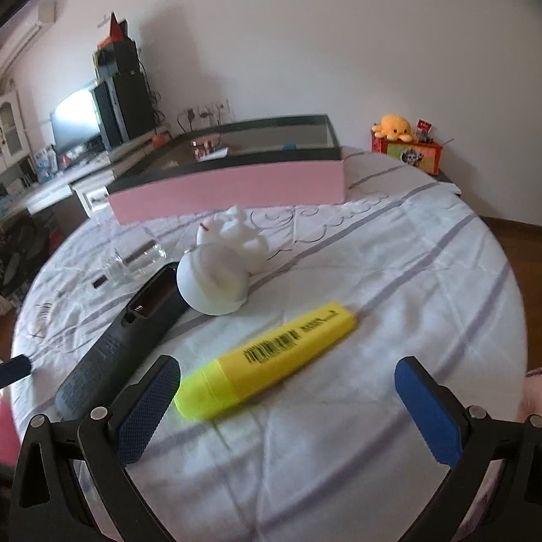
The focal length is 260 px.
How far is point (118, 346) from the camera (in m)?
0.129
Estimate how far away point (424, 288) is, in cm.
15.1
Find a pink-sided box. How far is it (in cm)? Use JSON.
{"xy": [284, 160], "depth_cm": 21.7}
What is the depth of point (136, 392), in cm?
7.4
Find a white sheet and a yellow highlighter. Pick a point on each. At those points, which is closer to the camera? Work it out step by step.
White sheet: pixel (326, 456), depth ≈ 9.1 cm
Yellow highlighter: pixel (233, 377), depth ≈ 11.2 cm
Depths: 9.1 < 11.2
Closer to the camera: white sheet
